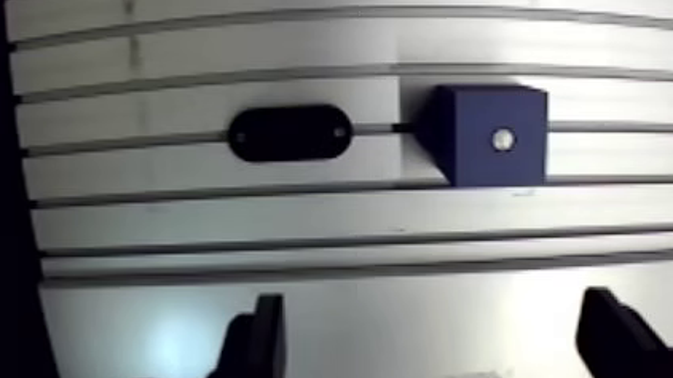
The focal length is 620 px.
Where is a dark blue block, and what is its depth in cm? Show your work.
Pixel: (469, 120)
Opposite edges: (481, 85), (481, 185)
Apparent span = 185 − 85 = 100 px
Physical span ≈ 7.6 cm
Distance = focal length × physical span ÷ apparent span = 620 × 7.6 ÷ 100 = 47.1 cm
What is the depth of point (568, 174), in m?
0.531
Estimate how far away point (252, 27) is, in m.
0.486
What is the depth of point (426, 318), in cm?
55.8
